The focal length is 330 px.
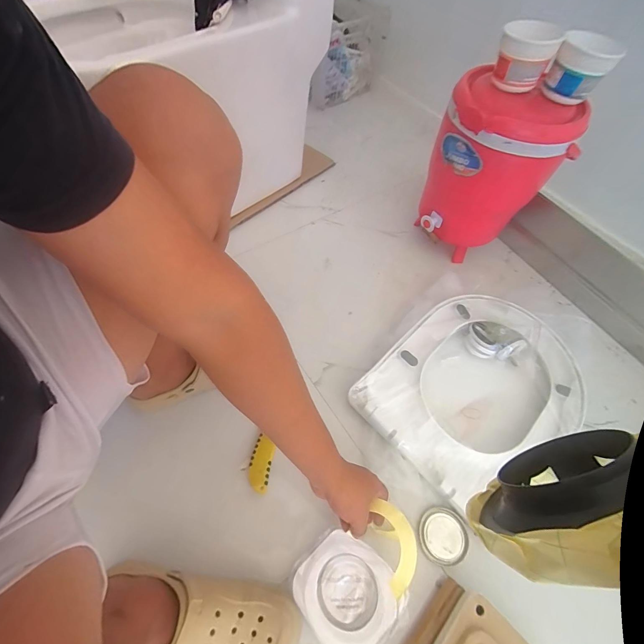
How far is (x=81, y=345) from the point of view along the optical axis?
32.1cm

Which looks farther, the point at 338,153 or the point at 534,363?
the point at 338,153

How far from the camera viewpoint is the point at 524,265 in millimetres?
814

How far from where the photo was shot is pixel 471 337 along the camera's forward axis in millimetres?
674

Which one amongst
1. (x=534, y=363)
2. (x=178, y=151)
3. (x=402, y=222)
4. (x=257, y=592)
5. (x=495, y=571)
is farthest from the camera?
(x=402, y=222)

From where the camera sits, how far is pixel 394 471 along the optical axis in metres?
0.567

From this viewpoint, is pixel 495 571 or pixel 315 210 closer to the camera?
pixel 495 571

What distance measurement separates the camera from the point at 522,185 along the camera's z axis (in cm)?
60.0

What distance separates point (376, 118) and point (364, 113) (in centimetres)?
5.2

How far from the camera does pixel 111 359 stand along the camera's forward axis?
34.4 cm

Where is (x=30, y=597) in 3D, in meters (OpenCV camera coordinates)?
(-0.191, 0.180, 0.221)

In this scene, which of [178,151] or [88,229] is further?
[178,151]

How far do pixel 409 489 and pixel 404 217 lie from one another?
0.658m

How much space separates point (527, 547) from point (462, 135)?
60.8 cm

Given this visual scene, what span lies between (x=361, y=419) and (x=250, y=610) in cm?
31.0

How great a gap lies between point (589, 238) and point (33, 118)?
2.902 ft

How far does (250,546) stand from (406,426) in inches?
27.68

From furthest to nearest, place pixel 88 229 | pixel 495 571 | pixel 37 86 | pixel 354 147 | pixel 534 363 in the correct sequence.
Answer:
pixel 354 147 > pixel 534 363 > pixel 495 571 > pixel 88 229 > pixel 37 86

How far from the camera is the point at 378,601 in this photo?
0.464 metres

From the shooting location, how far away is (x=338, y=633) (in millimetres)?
456

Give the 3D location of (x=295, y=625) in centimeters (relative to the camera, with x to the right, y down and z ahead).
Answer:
(-3.4, 38.7, 43.6)

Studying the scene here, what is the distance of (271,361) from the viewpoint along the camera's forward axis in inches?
12.77

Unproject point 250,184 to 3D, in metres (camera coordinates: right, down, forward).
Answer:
(-0.191, -0.365, 0.872)
